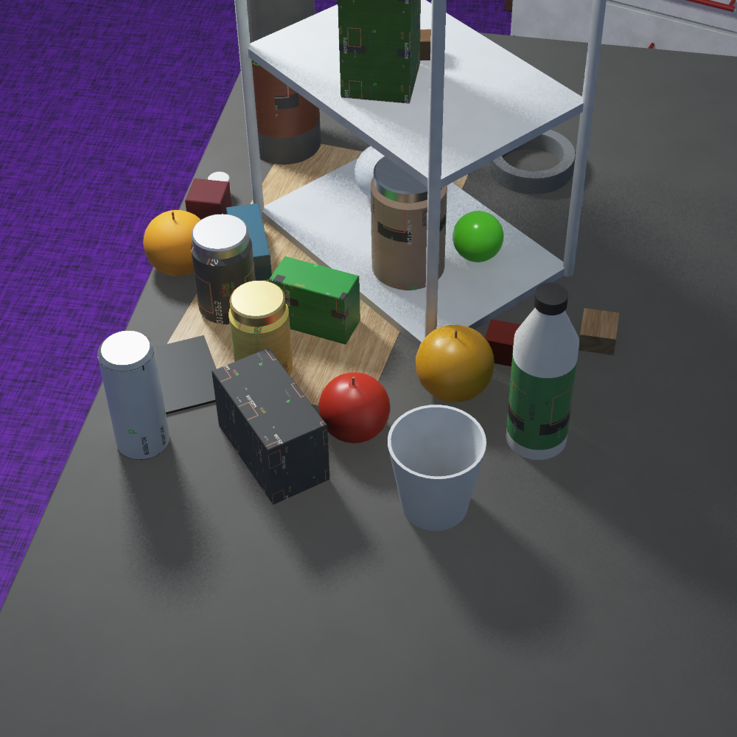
estimated depth of the can at (134, 394): 4.4 ft
camera range to the spot at pixel (420, 456): 4.4 ft
camera range to the spot at pixel (269, 482): 4.4 ft
the bottle at (542, 376) camera range: 4.3 ft
sensor-to-spot at pixel (447, 133) distance: 4.5 ft
the box at (319, 298) depth: 4.8 ft
greater camera distance (the cube at (502, 340), the spot at pixel (91, 374)): the spot at pixel (91, 374)
